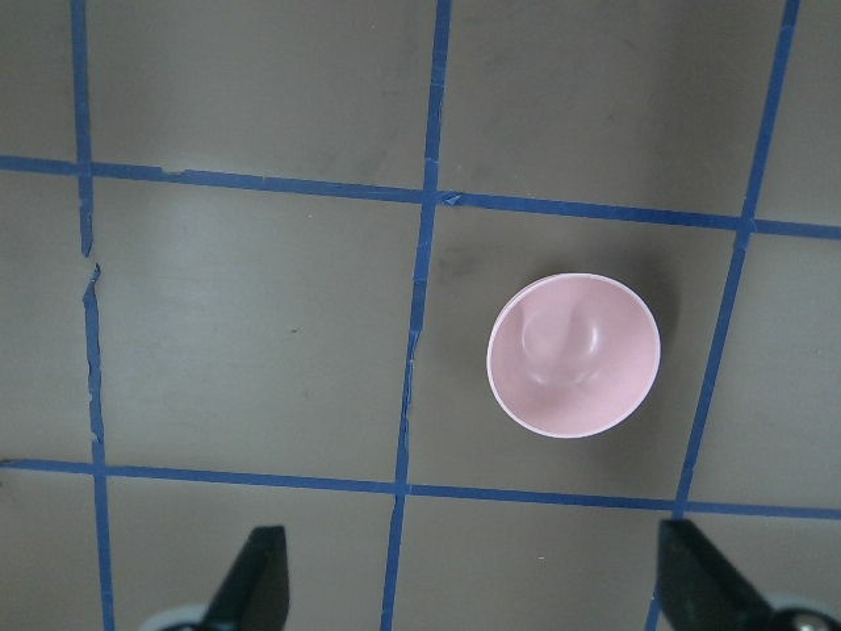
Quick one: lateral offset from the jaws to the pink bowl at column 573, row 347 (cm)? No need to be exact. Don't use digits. ten centimetres right
